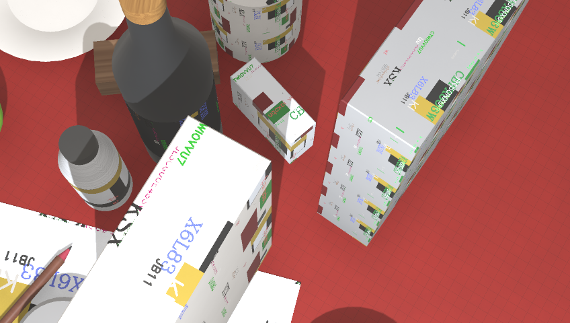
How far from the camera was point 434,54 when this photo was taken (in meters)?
0.57

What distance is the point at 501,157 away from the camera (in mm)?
878

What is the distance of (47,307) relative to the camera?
0.80 meters

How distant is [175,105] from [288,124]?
0.15 metres

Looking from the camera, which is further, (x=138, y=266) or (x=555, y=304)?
(x=555, y=304)

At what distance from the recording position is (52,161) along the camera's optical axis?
87.1 centimetres

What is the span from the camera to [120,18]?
897 millimetres

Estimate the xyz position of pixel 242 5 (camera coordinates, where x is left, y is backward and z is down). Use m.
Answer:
(0.036, -0.775, -0.133)

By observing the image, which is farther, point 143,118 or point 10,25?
point 10,25

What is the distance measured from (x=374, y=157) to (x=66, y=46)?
403 mm

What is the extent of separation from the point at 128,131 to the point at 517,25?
1.318 feet

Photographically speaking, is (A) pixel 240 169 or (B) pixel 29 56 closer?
(A) pixel 240 169

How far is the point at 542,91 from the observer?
2.945 ft

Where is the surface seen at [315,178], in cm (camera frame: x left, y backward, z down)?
(-2.9, -87.0, 1.6)

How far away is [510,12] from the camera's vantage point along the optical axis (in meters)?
0.58

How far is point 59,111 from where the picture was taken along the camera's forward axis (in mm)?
885

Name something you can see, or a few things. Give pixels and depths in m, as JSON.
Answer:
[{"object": "box", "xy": [407, 105], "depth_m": 0.563}, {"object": "bottle", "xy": [94, 167], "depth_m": 0.754}]

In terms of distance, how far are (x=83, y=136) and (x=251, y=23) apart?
0.599ft
